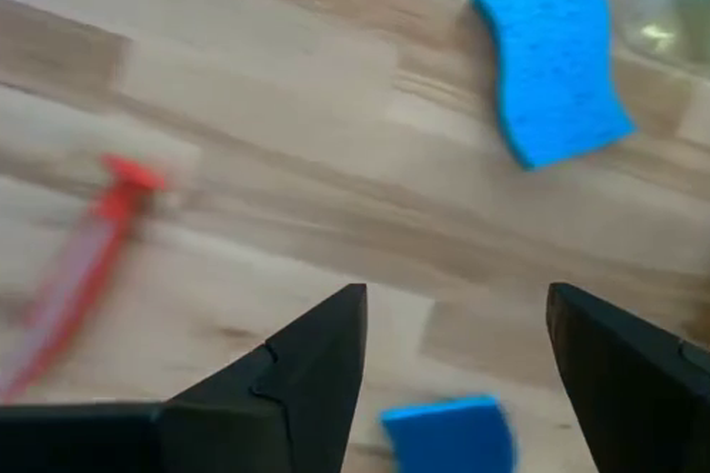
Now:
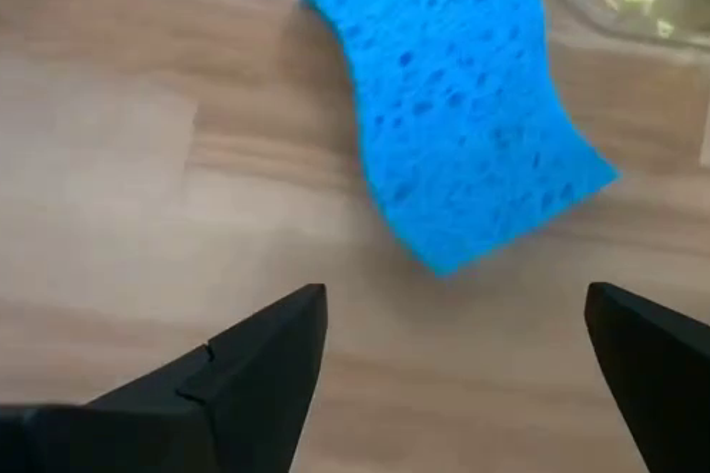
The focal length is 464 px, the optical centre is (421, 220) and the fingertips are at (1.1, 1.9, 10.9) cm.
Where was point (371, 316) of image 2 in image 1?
[484, 192]
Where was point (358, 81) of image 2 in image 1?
[506, 55]
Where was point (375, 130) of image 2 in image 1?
[512, 83]
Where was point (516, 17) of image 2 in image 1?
[596, 35]
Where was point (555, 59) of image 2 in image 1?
[612, 62]
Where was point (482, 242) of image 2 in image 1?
[557, 154]
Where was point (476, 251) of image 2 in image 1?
[554, 158]
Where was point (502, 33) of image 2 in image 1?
[587, 42]
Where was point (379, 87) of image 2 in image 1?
[518, 60]
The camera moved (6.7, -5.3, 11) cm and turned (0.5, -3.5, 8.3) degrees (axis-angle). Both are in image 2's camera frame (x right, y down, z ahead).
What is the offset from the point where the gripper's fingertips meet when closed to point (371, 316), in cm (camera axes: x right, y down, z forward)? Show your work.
In image 1: (484, 192)
Lens distortion: small
Corrected for the turn = (484, 192) rotated by (-0.5, 3.5, -8.3) degrees = (509, 185)
Shift in x = 509 - 371 = 138 px
Pixels from centre = 509 - 421 = 88 px
Depth = (focal length × move right - pixels from centre × move ahead) / shift = (464 × 6.7 - 88 × 11) / 138 = (3108.8 - 968) / 138 = 2140.8 / 138 = 15.5 cm
Right of the camera = (x - centre x) × depth / focal length = (371 - 421) × 15.5 / 464 = -1.7 cm
Down from the camera = (y - centre y) × depth / focal length = (316 - 220) × 15.5 / 464 = 3.2 cm
Offset = (right, down, depth) - fingertips = (-1.7, 3.2, 15.5) - (1.1, 1.9, 10.9) = (-2.8, 1.3, 4.6) cm
If I closed now, would that point be between the fingertips? no
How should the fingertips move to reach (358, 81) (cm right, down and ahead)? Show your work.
In image 1: (506, 55)
Lens distortion: small
Corrected for the turn = (506, 55) rotated by (-0.5, 3.5, -8.3) degrees = (510, 45)
Shift in x = 510 - 358 = 152 px
Pixels from centre = 510 - 421 = 89 px
Depth = (focal length × move right - pixels from centre × move ahead) / shift = (464 × 6.7 - 89 × 11) / 152 = (3108.8 - 979) / 152 = 2129.8 / 152 = 14.0 cm
Right of the camera = (x - centre x) × depth / focal length = (358 - 421) × 14.0 / 464 = -1.9 cm
Down from the camera = (y - centre y) × depth / focal length = (81 - 220) × 14.0 / 464 = -4.2 cm
Offset = (right, down, depth) - fingertips = (-1.9, -4.2, 14.0) - (1.1, 1.9, 10.9) = (-3.0, -6.1, 3.1) cm
If I closed now, would that point be between the fingertips? no
